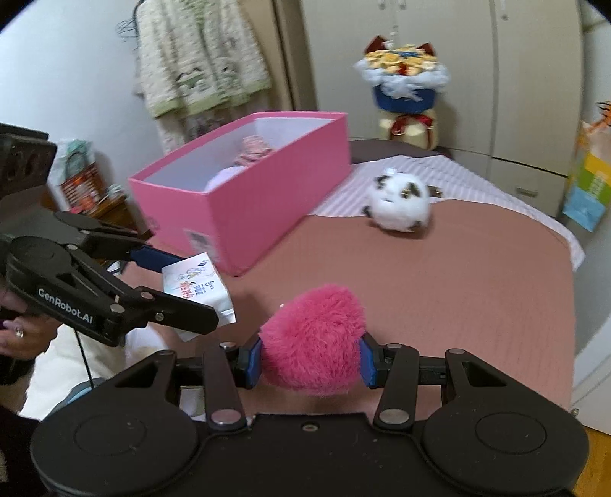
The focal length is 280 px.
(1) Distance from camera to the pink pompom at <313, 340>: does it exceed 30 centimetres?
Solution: No.
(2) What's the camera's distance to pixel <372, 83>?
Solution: Around 64.8 centimetres.
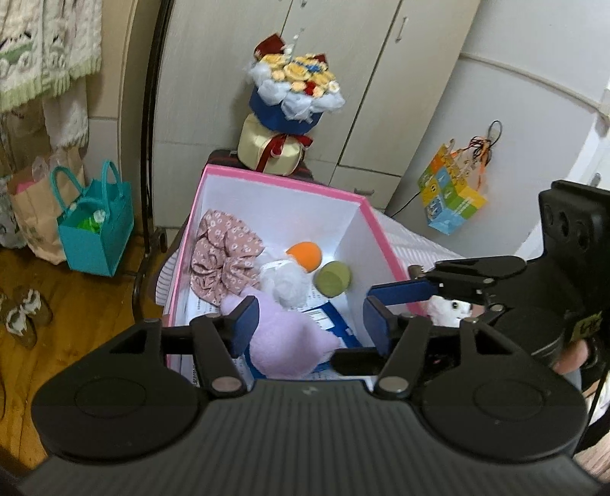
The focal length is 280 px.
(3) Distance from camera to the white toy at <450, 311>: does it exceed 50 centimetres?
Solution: No.
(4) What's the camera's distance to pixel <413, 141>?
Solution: Around 111.2 centimetres.
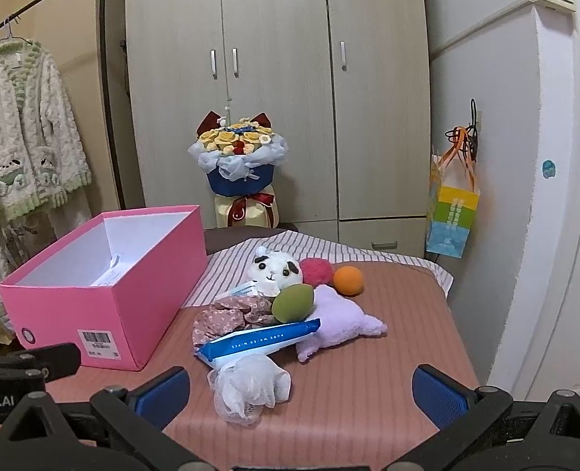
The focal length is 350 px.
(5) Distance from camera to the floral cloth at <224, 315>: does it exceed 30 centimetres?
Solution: Yes.
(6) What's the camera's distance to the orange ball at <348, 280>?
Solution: Around 47.4 centimetres.
